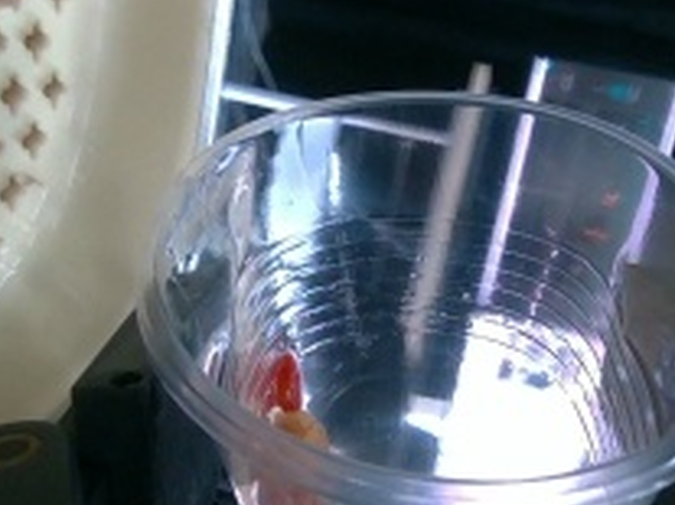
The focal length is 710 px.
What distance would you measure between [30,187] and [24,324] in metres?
0.028

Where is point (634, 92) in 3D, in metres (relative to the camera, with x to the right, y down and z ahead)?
(0.709, -0.380, 1.694)

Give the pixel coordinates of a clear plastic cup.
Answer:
(461, 386)

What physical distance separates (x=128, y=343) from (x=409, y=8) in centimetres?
213.0

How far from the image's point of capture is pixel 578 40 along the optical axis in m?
1.987

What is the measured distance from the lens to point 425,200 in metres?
0.133

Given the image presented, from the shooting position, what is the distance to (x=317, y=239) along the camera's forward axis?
0.131m

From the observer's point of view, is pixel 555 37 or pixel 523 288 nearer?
pixel 523 288

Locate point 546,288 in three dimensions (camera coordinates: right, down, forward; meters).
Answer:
(0.040, 0.007, 0.133)

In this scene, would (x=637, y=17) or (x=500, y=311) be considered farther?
(x=637, y=17)

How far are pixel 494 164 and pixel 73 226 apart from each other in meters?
0.086

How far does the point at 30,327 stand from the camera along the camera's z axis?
13.7 cm

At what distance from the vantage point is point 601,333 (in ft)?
0.395

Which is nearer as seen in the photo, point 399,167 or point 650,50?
point 399,167

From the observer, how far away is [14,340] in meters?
0.134

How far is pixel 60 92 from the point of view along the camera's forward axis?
0.146 metres

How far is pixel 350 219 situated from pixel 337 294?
0.016 meters

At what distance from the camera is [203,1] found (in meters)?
0.148
